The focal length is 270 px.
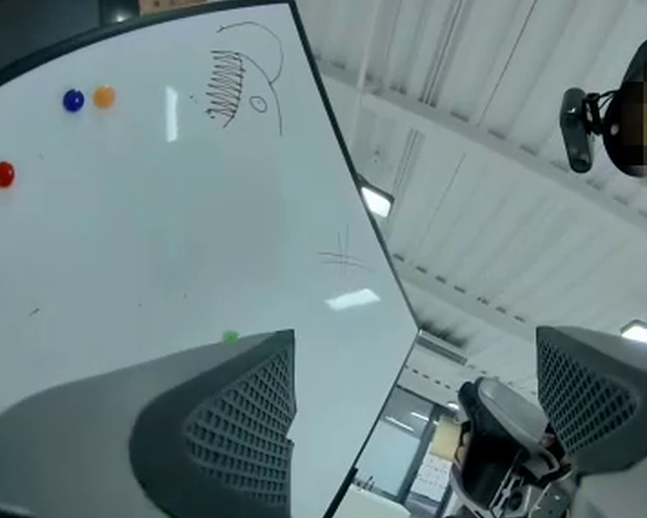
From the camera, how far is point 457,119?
1.411 metres

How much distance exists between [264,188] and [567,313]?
2835mm

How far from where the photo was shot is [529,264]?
184.3 cm

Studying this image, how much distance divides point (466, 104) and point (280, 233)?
1462mm

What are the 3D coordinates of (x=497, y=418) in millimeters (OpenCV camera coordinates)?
(133, 146, 195)

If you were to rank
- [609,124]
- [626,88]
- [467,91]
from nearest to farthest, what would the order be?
1. [626,88]
2. [609,124]
3. [467,91]

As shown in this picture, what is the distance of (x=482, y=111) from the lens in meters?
1.279

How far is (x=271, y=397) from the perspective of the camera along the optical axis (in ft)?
0.296

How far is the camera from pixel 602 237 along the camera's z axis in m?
1.258

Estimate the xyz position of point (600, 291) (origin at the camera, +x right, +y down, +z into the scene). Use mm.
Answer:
(2219, 424, 1553)

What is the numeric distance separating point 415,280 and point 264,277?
248.6 cm

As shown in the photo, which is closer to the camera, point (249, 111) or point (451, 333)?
point (249, 111)

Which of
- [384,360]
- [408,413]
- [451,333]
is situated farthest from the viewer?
[408,413]

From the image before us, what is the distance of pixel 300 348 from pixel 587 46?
177.1 cm

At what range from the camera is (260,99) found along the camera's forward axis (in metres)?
0.481

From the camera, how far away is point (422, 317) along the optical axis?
335.4cm

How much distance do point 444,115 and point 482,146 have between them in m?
0.332

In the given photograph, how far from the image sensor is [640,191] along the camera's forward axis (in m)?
0.900

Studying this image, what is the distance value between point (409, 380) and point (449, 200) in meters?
4.067

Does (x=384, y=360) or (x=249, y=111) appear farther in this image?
(x=384, y=360)

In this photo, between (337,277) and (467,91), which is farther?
(467,91)

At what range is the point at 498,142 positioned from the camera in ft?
4.273

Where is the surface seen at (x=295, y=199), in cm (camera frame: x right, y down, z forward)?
(-6.2, -12.3, 58.6)
